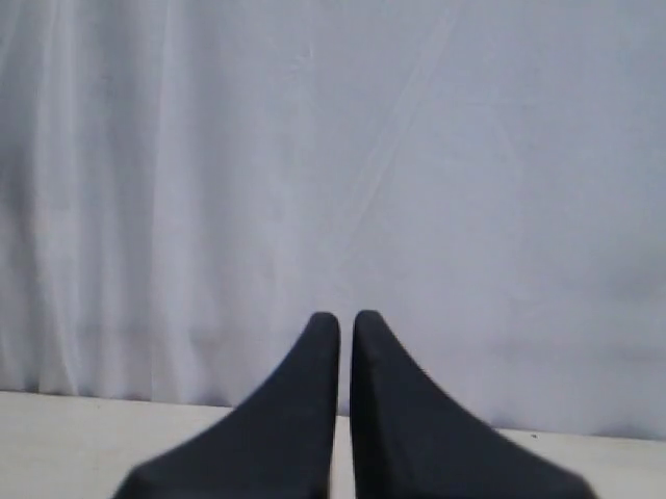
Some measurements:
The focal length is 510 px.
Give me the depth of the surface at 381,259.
0.733 meters.
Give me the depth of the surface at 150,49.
0.760 meters.
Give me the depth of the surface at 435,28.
0.681 meters.
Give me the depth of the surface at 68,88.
0.793 meters.
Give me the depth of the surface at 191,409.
0.793 meters.
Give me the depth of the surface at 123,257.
0.810 meters.
